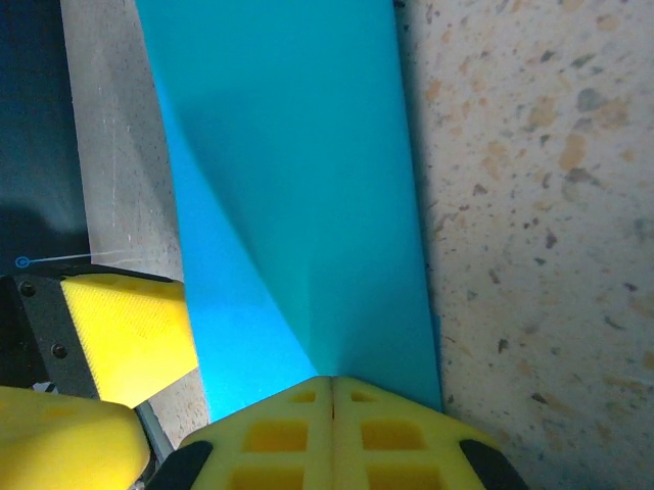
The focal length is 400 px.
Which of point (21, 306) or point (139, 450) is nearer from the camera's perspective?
point (139, 450)

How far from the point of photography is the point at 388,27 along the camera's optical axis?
2.82 inches

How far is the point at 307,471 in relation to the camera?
57 millimetres

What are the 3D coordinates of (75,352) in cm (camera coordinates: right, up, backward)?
(-9.6, -3.9, -14.9)

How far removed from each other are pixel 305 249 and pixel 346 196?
0.064 ft

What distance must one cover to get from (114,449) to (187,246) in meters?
0.078

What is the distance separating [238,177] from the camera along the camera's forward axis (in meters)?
0.116

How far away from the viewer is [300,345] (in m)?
0.104

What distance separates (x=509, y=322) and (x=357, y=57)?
5.5 centimetres

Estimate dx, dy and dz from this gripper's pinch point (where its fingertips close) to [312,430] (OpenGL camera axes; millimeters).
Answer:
(-4, 4, 26)

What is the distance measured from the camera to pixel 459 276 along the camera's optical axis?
7.0cm

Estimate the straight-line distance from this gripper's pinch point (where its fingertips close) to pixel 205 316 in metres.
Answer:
0.065

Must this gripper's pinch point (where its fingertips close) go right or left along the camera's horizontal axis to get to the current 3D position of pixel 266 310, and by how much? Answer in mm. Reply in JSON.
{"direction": "left", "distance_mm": 19}

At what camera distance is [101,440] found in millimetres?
76

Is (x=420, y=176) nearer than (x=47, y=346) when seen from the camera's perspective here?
Yes

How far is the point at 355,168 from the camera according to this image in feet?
0.267

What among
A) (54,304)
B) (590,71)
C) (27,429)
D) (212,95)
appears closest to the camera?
(590,71)

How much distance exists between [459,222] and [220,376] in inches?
4.20

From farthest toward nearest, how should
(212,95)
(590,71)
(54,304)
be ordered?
(54,304) → (212,95) → (590,71)

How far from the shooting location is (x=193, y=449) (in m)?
0.062

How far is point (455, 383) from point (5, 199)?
2.414 feet

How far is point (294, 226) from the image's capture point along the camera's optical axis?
99mm

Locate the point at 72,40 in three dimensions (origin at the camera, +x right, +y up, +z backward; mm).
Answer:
(-308, 251, -475)

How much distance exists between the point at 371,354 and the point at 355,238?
2.5 centimetres

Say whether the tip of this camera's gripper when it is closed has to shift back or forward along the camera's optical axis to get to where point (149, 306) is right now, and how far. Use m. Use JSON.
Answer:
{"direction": "forward", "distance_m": 0.051}

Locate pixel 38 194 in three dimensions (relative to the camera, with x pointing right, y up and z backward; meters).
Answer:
(-0.452, 0.085, -0.616)
